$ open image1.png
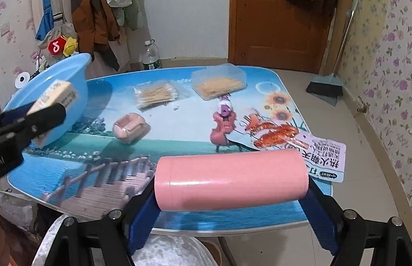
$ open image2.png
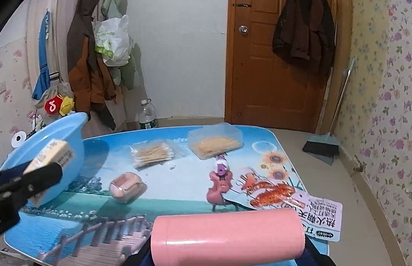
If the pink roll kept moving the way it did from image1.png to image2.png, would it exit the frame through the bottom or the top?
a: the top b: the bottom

b: the bottom

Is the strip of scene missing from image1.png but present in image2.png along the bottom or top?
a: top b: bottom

a: top

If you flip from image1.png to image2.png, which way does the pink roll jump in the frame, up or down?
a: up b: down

b: down

